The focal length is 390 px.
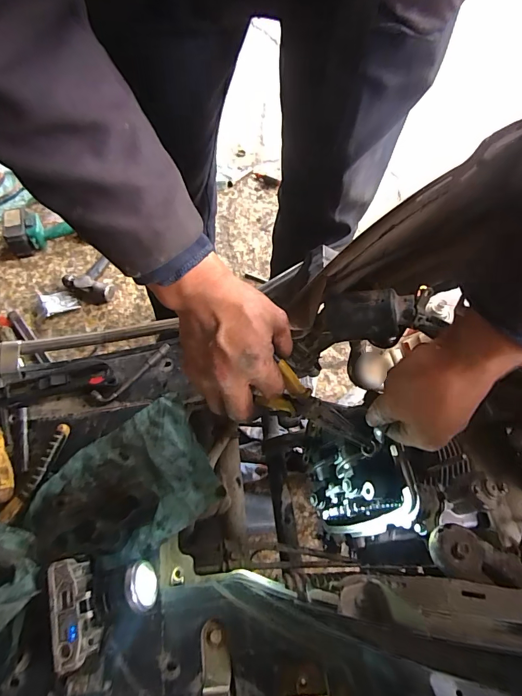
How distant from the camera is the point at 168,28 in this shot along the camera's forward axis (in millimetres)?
402

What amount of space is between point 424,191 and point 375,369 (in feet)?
1.00

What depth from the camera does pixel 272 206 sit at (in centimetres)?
118.7

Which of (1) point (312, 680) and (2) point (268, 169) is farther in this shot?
(2) point (268, 169)

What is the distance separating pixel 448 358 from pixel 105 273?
943 millimetres

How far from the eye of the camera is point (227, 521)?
0.50 meters

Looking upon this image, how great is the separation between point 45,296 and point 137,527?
741mm

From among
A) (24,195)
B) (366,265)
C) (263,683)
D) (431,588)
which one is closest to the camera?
(431,588)

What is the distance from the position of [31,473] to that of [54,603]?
154 millimetres

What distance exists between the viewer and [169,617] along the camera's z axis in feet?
1.25

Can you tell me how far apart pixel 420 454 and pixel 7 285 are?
104.4 cm

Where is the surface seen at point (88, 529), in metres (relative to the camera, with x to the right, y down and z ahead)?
(-0.183, 0.192, 0.417)

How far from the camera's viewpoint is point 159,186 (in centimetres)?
27.8

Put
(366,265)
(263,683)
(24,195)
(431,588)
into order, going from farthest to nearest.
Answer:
(24,195)
(366,265)
(263,683)
(431,588)

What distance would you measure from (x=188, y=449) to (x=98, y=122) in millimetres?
354

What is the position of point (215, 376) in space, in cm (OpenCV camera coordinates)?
(-3.7, 2.3, 31.4)

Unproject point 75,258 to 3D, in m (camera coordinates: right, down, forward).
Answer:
(-0.498, -0.240, 1.055)

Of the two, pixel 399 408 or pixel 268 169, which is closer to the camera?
pixel 399 408

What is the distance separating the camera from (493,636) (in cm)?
21.3

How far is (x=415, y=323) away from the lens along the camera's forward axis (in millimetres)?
384

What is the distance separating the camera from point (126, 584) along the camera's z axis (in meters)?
0.36

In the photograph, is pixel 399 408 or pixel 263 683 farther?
pixel 263 683

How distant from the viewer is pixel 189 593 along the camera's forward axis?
39.2 centimetres
